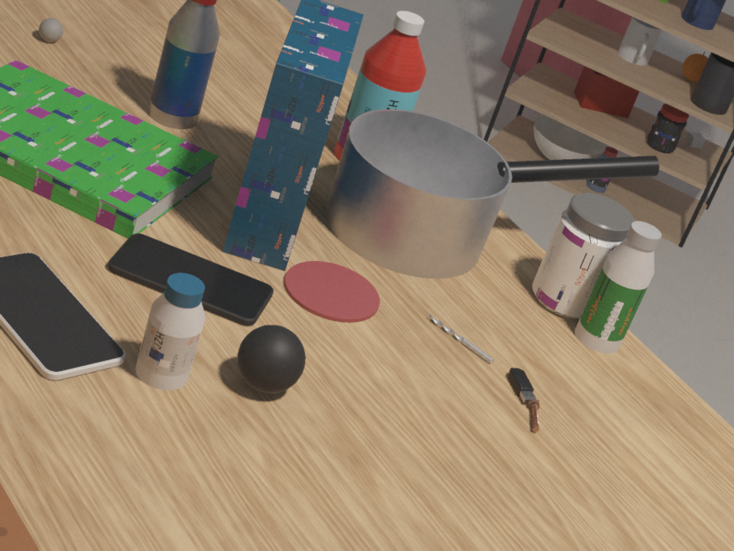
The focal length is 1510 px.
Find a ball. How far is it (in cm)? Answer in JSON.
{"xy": [271, 359], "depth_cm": 122.2}
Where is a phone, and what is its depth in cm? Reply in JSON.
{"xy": [219, 279], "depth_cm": 136.3}
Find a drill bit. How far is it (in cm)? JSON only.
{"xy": [463, 340], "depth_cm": 140.3}
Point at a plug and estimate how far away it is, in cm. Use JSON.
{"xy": [521, 384], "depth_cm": 135.9}
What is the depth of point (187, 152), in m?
1.503
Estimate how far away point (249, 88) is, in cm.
172.2
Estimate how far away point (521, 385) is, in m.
1.358
